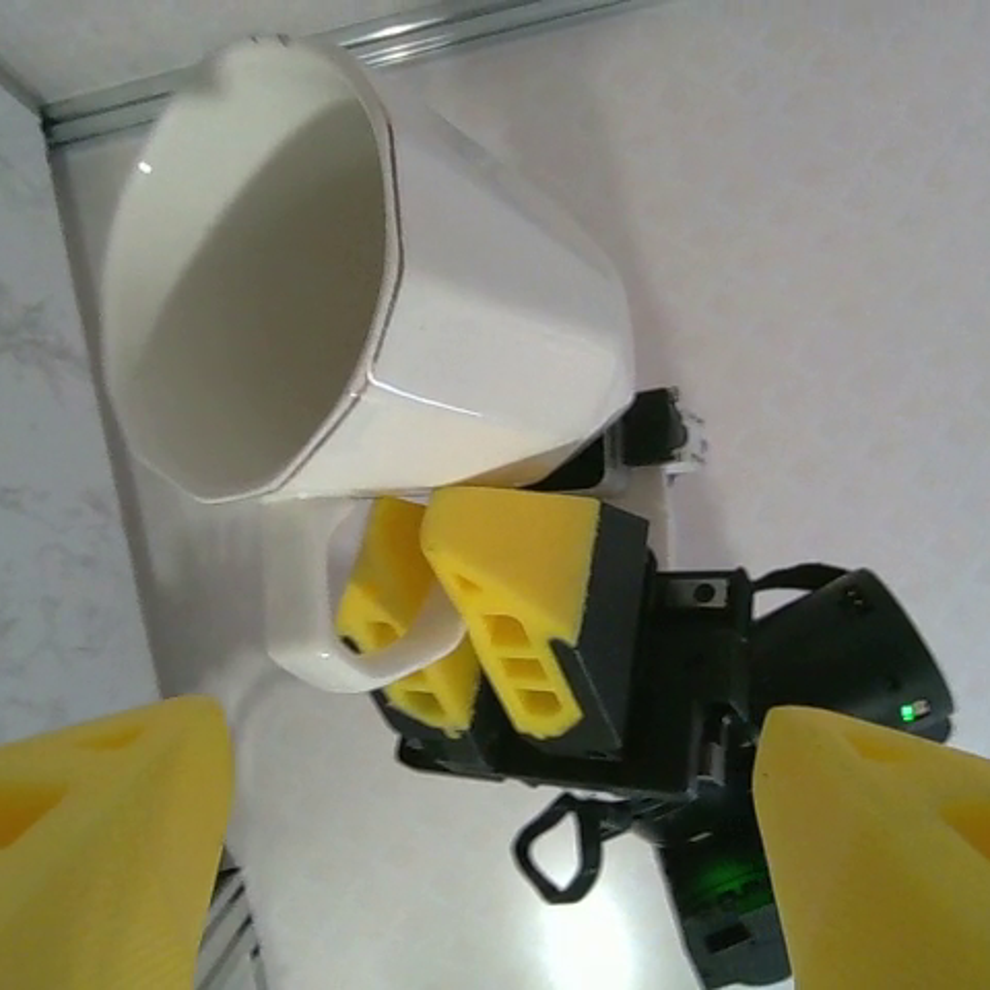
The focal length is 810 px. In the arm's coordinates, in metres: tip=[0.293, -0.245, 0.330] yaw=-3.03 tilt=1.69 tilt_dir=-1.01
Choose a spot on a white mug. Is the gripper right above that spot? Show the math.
White mug: at (456, 320)
Going straight down, the gripper lands: left of the image
Offset right in the image ≈ -0.057 m (measured parallel to the ground, though from here the point appears right of the landing spot)
Offset up in the image ≈ 0.043 m
Image right, in the arm's axes = (cos(yaw), sin(yaw)) = (cos(-3.03), sin(-3.03)) = (-0.994, -0.111)
Image up, in the arm's axes = (-sin(yaw), cos(yaw)) = (0.111, -0.994)
Move = offset right * image right + offset up * image up = -0.057 * (-0.994, -0.111) + 0.043 * (0.111, -0.994) = (0.061, -0.036) m
New position = tip + move = (0.293, -0.245) + (0.061, -0.036) = (0.354, -0.281) m
Distance to move = sqrt(0.061^2 + (-0.036)^2) = 0.071 m
Lined up (within 0.02 m)? 0.071 >= 0.02, so no
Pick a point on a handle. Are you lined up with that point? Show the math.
Handle: at (300, 526)
Going straight down, the gripper lands: left of the image
Offset right in the image ≈ -0.030 m (measured parallel to the ground, though from here the point appears right of the landing spot)
Offset up in the image ≈ 0.057 m
Image right, in the arm's axes = (cos(yaw), sin(yaw)) = (cos(-3.03), sin(-3.03)) = (-0.994, -0.111)
Image up, in the arm's axes = (-sin(yaw), cos(yaw)) = (0.111, -0.994)
Move = offset right * image right + offset up * image up = -0.030 * (-0.994, -0.111) + 0.057 * (0.111, -0.994) = (0.036, -0.053) m
New position = tip + move = (0.293, -0.245) + (0.036, -0.053) = (0.329, -0.298) m
Distance to move = sqrt(0.036^2 + (-0.053)^2) = 0.064 m
Lined up (within 0.02 m)? 0.064 >= 0.02, so no
